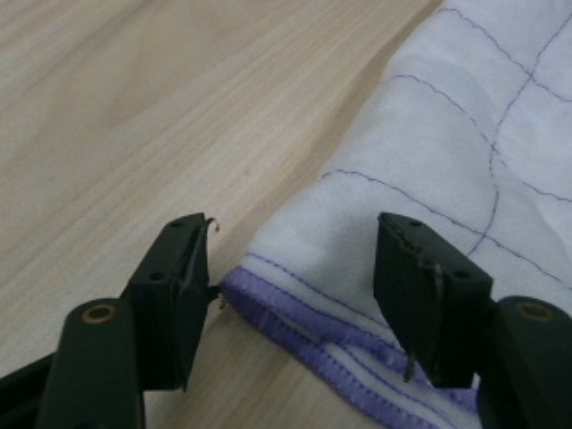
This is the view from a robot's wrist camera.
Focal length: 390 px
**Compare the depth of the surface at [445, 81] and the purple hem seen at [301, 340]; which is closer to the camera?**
the purple hem seen at [301, 340]

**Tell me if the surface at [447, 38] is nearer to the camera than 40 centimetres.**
yes

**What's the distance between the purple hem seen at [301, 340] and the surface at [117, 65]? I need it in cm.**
11.6 centimetres

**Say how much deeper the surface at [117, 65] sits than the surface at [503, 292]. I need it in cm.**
3.4 centimetres

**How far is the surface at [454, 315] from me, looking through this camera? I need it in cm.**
7.1 centimetres

